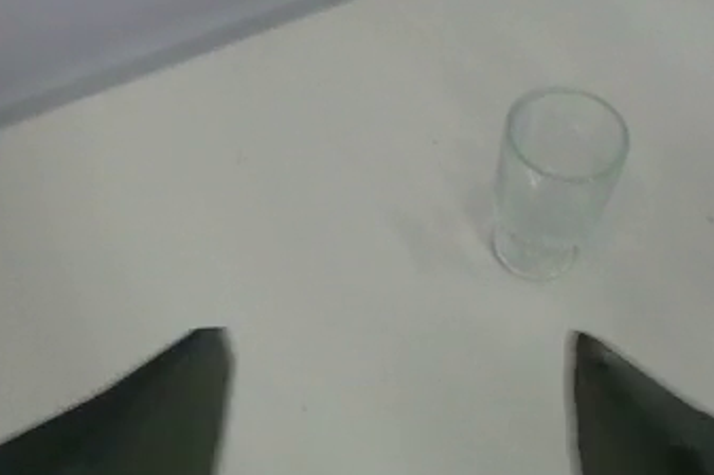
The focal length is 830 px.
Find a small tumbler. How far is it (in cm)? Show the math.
Location: (566, 143)
Opposite edges: (498, 174), (609, 195)
Span in the image = sqrt((609 - 498)**2 + (195 - 174)**2) = 113 px
Real span ~ 6.1 cm
Distance from the camera = focal length * real span / span in the image = 830 * 6.1 / 113 = 44.8 cm
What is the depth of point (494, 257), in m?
0.54
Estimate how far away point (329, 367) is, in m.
0.50
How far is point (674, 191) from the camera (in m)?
0.57
